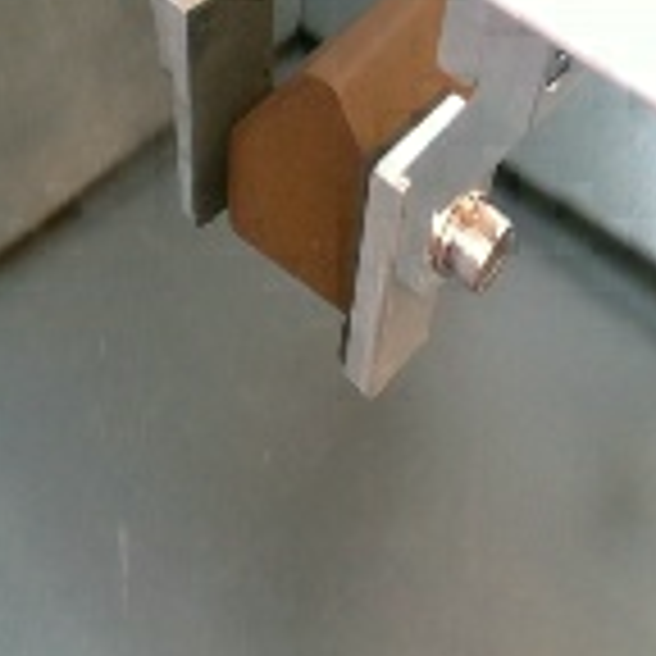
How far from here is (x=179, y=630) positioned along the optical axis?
173 millimetres

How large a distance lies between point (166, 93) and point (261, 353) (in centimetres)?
9.2

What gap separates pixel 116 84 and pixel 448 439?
14.8 centimetres

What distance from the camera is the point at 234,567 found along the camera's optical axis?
185 mm

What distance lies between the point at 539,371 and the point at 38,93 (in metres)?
0.178

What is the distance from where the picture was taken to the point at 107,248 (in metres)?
0.241

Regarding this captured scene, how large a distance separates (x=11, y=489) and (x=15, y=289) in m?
0.060

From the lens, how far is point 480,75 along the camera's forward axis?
0.109 m

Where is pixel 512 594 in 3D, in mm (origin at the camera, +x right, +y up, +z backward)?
(49, -53, -191)

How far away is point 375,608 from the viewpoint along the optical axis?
18.4 centimetres

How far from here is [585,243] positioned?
0.267m

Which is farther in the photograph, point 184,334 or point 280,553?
point 184,334

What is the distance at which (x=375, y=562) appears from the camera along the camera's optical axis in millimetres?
191

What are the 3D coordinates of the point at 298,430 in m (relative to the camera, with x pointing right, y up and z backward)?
(-0.009, -0.023, -0.211)

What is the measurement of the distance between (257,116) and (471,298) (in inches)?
4.88

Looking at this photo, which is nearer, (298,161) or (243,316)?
(298,161)

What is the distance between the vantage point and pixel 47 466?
7.60 inches

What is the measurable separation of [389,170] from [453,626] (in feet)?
0.348

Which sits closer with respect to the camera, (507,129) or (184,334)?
(507,129)

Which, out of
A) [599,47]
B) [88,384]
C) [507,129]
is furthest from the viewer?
[88,384]

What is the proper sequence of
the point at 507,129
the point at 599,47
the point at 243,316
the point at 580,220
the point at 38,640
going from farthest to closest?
the point at 580,220 > the point at 243,316 > the point at 38,640 > the point at 507,129 > the point at 599,47

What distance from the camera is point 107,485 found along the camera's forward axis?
0.193 meters

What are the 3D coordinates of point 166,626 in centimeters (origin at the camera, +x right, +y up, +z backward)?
(-4.1, -5.6, -17.3)
